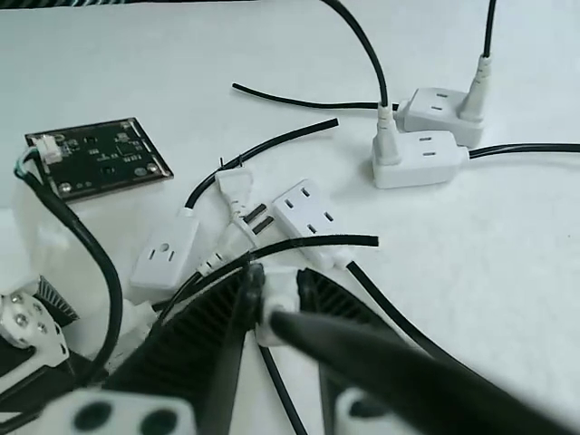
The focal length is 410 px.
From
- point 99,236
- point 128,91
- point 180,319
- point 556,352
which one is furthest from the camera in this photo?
point 128,91

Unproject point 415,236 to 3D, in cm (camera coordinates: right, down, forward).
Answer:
(7.6, 1.5, 24.0)

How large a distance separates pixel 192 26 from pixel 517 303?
35.5cm

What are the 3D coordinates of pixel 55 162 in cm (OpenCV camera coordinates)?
(-16.2, -3.5, 29.3)

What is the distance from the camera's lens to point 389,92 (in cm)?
30.5

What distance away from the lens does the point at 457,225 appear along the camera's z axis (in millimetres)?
240

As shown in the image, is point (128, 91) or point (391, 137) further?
point (128, 91)

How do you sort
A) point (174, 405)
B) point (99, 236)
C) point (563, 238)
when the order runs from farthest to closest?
point (99, 236) → point (563, 238) → point (174, 405)

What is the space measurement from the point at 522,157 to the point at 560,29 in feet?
0.439

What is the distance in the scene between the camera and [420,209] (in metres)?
0.249

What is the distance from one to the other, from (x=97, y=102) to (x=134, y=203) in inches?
4.97

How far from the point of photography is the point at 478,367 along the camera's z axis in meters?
0.199

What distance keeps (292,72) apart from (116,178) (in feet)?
0.523

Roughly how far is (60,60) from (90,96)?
3.03 inches

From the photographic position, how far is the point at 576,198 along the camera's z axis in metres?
0.236

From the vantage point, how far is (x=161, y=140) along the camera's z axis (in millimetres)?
317

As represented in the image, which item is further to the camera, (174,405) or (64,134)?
(64,134)

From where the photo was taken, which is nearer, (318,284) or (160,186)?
(318,284)

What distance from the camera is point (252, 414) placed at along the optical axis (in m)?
0.204

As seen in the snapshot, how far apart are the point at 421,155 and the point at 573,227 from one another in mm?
90

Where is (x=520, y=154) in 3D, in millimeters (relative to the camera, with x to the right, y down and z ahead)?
(147, -36, 258)

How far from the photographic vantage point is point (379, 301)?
215 mm

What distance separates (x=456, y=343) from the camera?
0.676 feet
